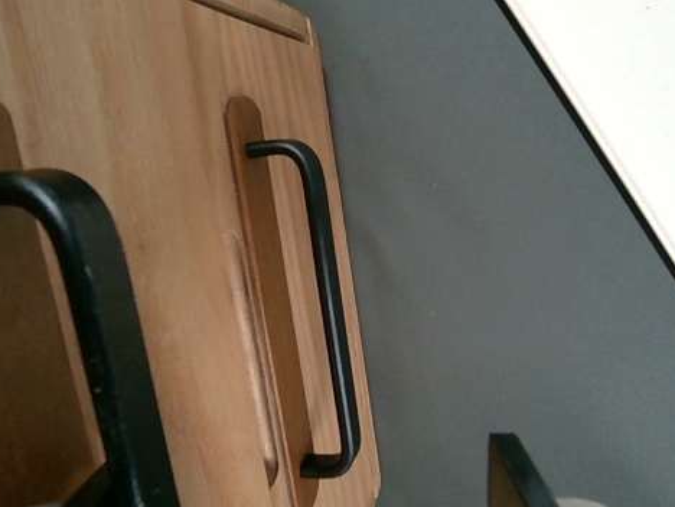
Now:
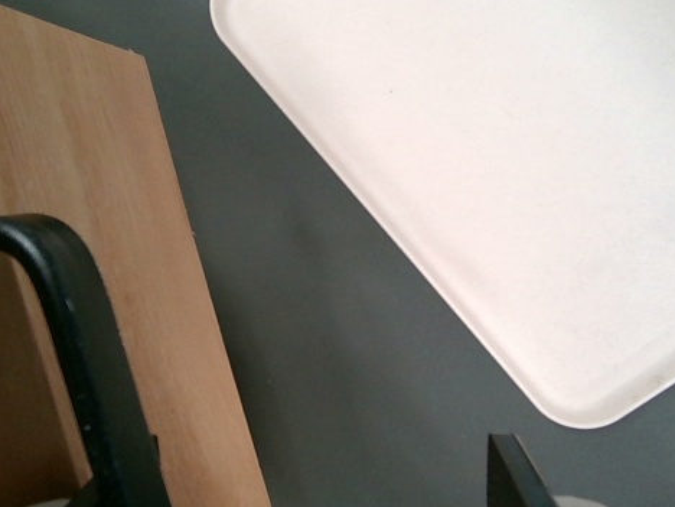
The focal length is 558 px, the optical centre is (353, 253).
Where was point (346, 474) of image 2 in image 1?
[506, 419]
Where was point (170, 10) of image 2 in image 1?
out of view
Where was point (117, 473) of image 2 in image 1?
on the gripper
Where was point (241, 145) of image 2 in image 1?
[454, 53]
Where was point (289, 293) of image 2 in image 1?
[479, 225]
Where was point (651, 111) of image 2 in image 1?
out of view
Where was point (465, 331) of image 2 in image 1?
out of view
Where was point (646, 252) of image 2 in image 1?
out of view
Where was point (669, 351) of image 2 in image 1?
out of view
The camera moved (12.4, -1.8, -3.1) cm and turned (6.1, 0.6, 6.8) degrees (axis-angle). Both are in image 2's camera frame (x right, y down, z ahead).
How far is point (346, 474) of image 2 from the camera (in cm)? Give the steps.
Match in image 1: (506, 419)
Lens distortion: small
With the camera's turn undone = (506, 419) rotated by (-6.1, -0.6, -6.8) degrees = (528, 465)
Parallax in x = 528 - 346 = 182 px
Pixels from centre = 528 - 353 = 175 px
Depth = (focal length * move right - pixels from centre * move ahead) / parallax = (558 * 12.4 - 175 * (-3.1)) / 182 = (6919.2 - (-542.5)) / 182 = 7461.7 / 182 = 41.0 cm
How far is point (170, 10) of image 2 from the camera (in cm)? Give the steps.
Match in image 1: out of view, so can't triangulate
Depth: about 38.4 cm
